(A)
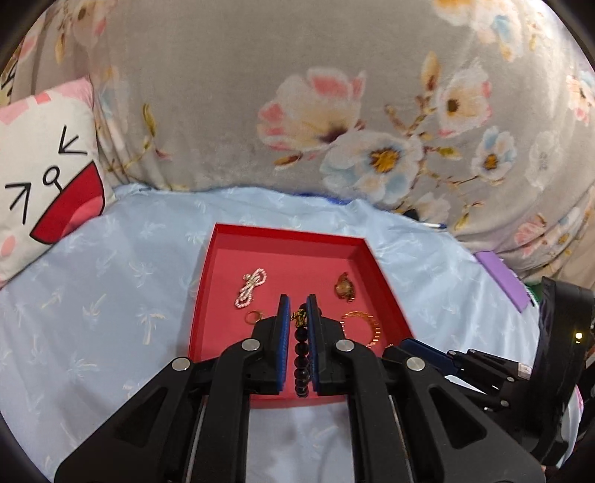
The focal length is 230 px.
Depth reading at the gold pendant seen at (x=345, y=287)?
approximately 31.7 cm

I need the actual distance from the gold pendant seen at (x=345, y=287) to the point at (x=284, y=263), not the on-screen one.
approximately 9.9 cm

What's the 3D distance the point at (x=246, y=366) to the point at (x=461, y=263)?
approximately 57.6 cm

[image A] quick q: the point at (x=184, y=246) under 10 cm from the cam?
no

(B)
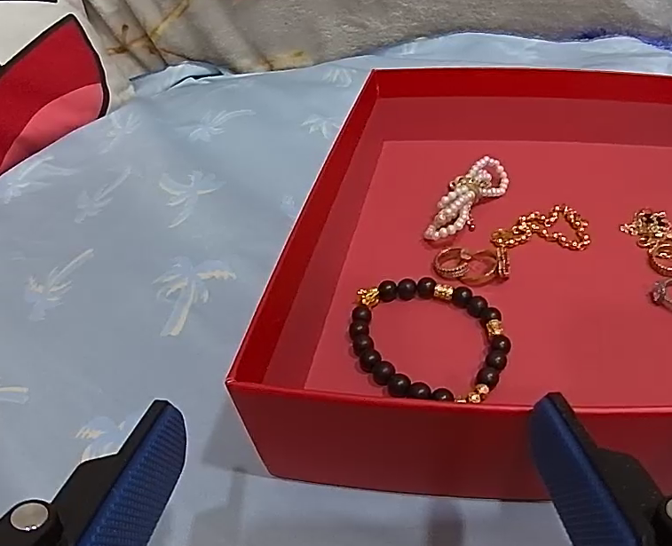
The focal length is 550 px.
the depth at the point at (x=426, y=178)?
approximately 29.9 cm

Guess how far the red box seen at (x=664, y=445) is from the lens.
approximately 11.7 cm

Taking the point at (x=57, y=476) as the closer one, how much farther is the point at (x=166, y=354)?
approximately 4.8 cm

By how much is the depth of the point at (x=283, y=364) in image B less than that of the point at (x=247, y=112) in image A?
17.0 cm

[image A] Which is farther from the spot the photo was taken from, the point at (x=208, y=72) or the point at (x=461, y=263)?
the point at (x=461, y=263)

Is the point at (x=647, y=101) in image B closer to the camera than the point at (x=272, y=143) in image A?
yes

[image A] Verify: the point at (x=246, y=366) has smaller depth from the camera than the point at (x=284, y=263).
yes

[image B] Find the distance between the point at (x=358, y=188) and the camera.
approximately 27.5 cm

